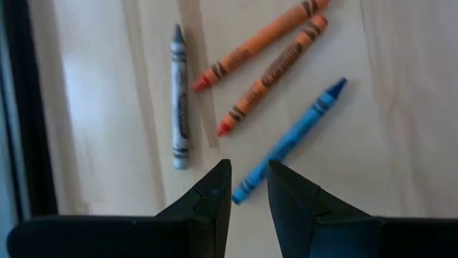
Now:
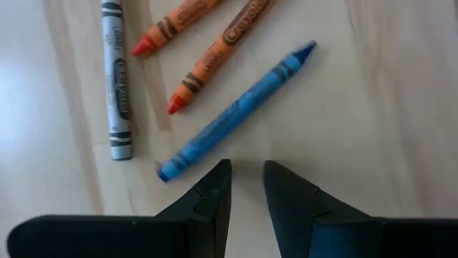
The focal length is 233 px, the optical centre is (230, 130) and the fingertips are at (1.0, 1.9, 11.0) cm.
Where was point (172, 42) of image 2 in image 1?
[222, 80]
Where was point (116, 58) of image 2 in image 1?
[180, 93]
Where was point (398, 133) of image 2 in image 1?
[410, 160]
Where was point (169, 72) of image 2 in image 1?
[219, 103]
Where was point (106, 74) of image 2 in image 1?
[172, 105]
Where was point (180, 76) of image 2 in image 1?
[227, 107]
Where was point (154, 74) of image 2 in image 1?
[207, 105]
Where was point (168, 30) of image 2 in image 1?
[220, 71]
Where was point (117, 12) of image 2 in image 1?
[182, 57]
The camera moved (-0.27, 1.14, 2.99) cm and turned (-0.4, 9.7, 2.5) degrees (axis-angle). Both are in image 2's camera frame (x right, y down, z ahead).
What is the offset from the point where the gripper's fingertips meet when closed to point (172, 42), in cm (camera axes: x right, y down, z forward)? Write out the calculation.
Same point in image 1: (222, 80)
Lens distortion: small
Without the rotation = (222, 80) rotated by (0.4, -9.7, -2.5) degrees = (180, 78)
Disparity in y = 78 − 42 = 36 px
Pixels from centre = 78 − 130 = -52 px
Depth = (focal length × move down − pixels from centre × move ahead) / disparity = (233 × 1.14 − (-52) × 2.99) / 36 = (265.62 − (-155.48)) / 36 = 421.1 / 36 = 11.7 cm
Right of the camera = (x − centre x) × depth / focal length = (172 − 230) × 11.7 / 233 = -2.9 cm
Down from the camera = (y − centre y) × depth / focal length = (42 − 130) × 11.7 / 233 = -4.4 cm
Offset = (right, down, depth) − fingertips = (-2.9, -4.4, 11.7) − (1.0, 1.9, 11.0) = (-3.9, -6.3, 0.7) cm
Between the fingers? no
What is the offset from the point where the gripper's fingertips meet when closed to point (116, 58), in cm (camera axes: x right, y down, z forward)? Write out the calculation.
Same point in image 1: (180, 93)
Lens distortion: small
Without the rotation = (180, 93) rotated by (0.4, -9.7, -2.5) degrees = (135, 93)
Disparity in y = 93 − 58 = 35 px
Pixels from centre = 93 − 130 = -37 px
Depth = (focal length × move down − pixels from centre × move ahead) / disparity = (233 × 1.14 − (-37) × 2.99) / 35 = (265.62 − (-110.63)) / 35 = 376.25 / 35 = 10.8 cm
Right of the camera = (x − centre x) × depth / focal length = (116 − 230) × 10.8 / 233 = -5.3 cm
Down from the camera = (y − centre y) × depth / focal length = (58 − 130) × 10.8 / 233 = -3.3 cm
Offset = (right, down, depth) − fingertips = (-5.3, -3.3, 10.8) − (1.0, 1.9, 11.0) = (-6.3, -5.2, -0.2) cm
Between the fingers? no
